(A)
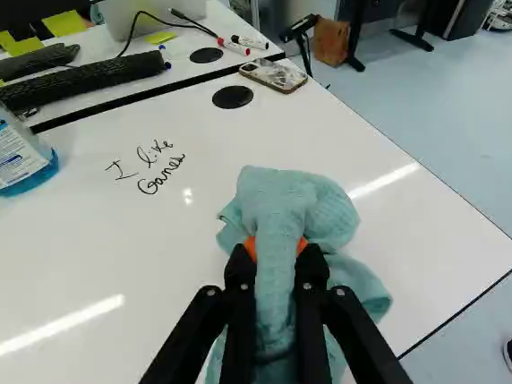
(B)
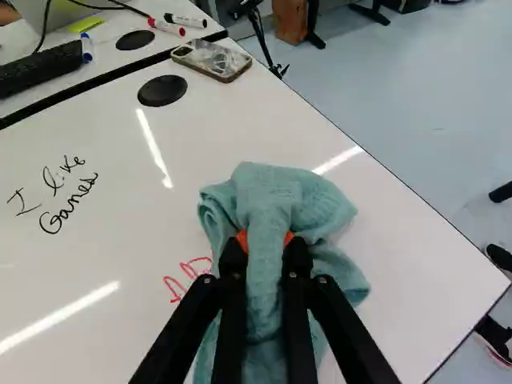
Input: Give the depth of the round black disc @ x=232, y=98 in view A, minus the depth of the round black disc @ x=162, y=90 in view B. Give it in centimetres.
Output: 13.4
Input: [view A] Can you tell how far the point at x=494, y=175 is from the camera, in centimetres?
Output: 117.3
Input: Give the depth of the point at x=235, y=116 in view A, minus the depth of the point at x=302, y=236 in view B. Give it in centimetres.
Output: 27.5
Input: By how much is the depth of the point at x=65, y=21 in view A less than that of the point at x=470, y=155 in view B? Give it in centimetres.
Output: 67.8
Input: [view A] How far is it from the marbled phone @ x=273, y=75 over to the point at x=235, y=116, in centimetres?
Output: 15.2
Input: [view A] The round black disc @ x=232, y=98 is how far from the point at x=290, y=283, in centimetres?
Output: 44.2
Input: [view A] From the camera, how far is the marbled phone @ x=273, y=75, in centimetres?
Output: 49.7
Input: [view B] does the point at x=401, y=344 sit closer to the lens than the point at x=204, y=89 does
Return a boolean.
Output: true
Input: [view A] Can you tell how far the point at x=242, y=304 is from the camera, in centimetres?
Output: 11.4
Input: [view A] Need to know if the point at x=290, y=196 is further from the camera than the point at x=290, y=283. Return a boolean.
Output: true
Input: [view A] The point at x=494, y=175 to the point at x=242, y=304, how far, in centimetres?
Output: 182.1
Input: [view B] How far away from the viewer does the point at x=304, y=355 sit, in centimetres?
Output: 8.4
